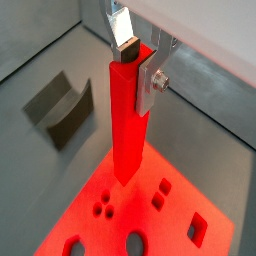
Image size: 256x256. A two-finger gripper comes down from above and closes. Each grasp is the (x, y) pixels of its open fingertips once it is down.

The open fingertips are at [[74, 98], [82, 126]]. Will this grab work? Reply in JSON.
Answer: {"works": true}

